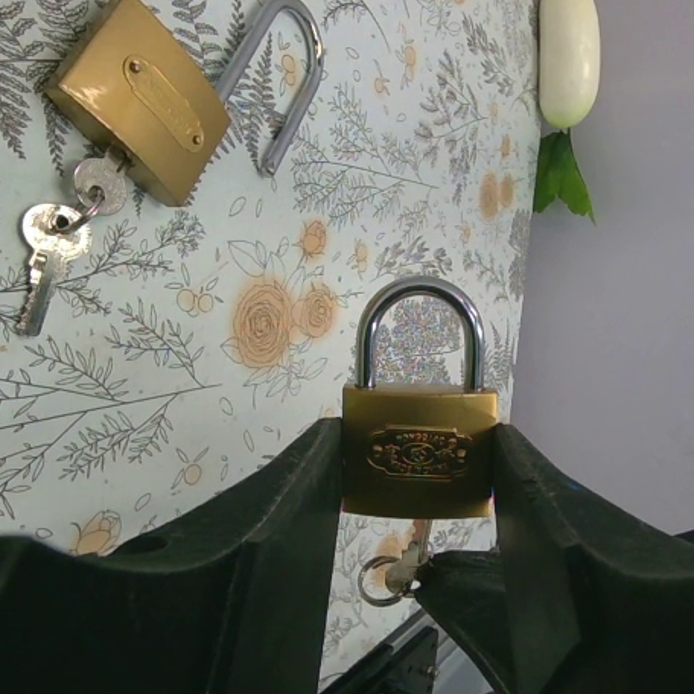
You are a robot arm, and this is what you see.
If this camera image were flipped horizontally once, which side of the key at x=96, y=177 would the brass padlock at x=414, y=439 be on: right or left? Left
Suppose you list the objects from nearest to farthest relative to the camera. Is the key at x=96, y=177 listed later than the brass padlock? Yes
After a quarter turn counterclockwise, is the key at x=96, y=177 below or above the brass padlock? Below
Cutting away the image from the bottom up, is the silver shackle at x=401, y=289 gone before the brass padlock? No
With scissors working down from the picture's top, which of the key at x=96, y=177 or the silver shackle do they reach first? The key
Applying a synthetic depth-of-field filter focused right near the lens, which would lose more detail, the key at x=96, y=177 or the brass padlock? The key
